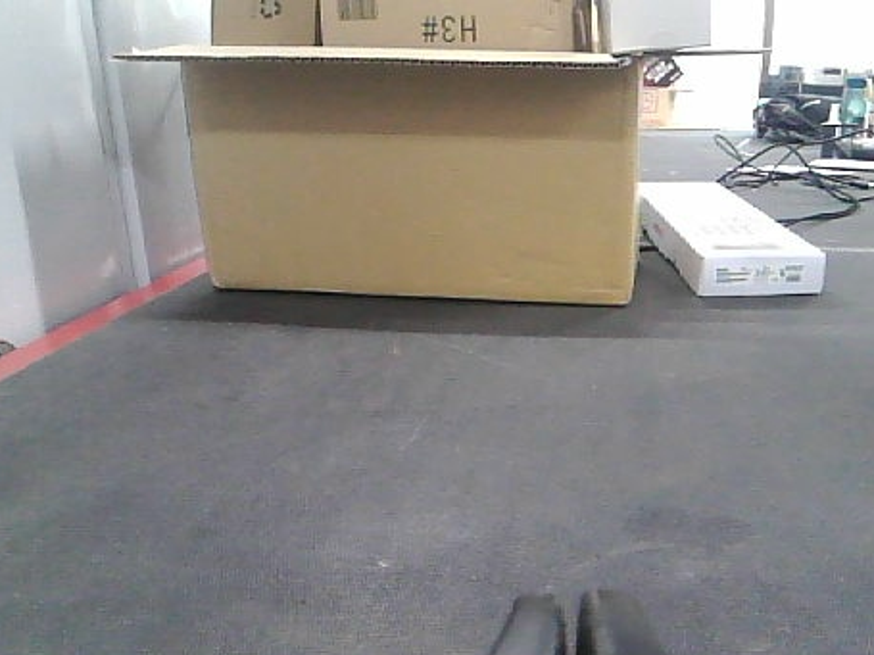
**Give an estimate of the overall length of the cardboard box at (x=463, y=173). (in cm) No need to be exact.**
About 45 centimetres

